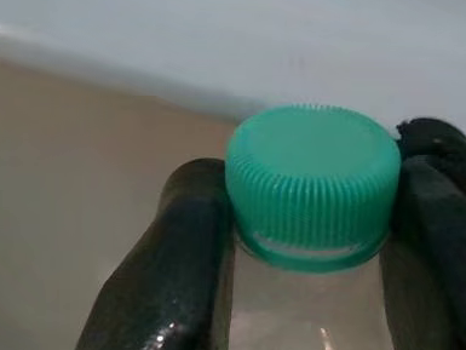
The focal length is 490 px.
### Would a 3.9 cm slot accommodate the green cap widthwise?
yep

